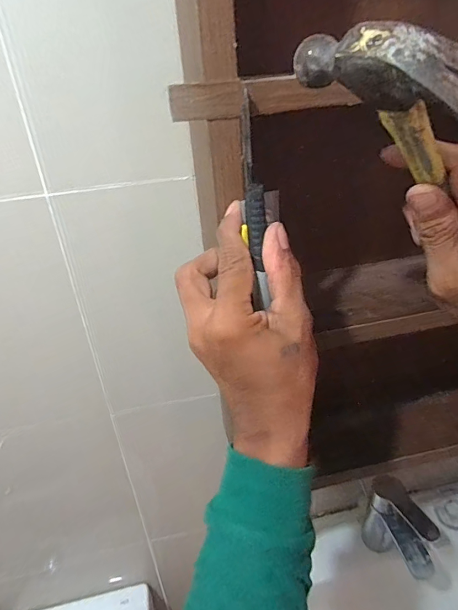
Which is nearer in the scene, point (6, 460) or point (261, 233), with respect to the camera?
point (261, 233)

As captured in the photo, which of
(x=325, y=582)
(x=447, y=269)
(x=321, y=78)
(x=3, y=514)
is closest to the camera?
(x=321, y=78)

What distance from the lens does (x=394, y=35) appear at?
18.0cm

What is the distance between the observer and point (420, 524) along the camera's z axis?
0.582 m

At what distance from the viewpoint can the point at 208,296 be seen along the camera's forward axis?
0.294 metres

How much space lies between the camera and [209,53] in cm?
26.5

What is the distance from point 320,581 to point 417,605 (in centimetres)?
16.4

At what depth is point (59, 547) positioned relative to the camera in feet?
2.635

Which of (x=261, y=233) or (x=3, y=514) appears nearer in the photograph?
(x=261, y=233)

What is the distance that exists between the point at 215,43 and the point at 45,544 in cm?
89.8

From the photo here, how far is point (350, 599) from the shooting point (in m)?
0.690

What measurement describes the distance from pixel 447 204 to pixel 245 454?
0.683 ft

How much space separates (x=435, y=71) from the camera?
0.173 metres

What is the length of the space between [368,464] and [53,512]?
0.643 m

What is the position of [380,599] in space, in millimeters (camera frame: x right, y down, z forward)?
(254, 494, 694)

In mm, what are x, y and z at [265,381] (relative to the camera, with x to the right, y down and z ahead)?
(24, 50, 270)

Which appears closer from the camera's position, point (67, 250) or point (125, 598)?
point (67, 250)

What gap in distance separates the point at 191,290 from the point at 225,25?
0.169 metres

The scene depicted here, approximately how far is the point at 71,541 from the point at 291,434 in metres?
0.739

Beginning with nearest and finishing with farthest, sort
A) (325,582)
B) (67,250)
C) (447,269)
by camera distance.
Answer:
(447,269), (67,250), (325,582)

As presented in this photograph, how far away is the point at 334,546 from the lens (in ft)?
2.379

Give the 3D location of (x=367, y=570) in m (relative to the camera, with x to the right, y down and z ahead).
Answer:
(0.239, 0.458, 0.713)

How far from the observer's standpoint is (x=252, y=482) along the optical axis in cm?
28.8
